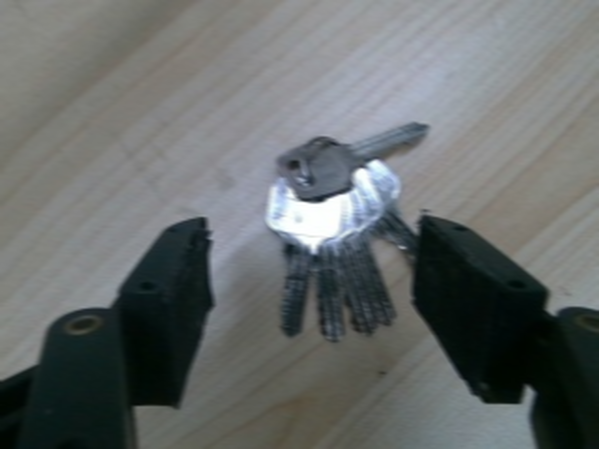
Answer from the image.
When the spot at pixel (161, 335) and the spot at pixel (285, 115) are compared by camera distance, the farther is the spot at pixel (285, 115).
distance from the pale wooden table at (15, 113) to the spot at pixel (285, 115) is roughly 95 millimetres
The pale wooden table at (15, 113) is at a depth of 135 millimetres.
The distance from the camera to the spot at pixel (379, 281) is 132 millimetres.
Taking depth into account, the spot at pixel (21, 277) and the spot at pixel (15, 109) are 60 millimetres apart.
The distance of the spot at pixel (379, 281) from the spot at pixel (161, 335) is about 80 millimetres.
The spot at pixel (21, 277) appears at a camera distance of 128 millimetres.
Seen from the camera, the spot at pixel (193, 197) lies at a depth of 134 millimetres.
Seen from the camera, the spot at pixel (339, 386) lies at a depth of 128 millimetres.
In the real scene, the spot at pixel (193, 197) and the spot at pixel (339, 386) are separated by 77 millimetres, point to point.
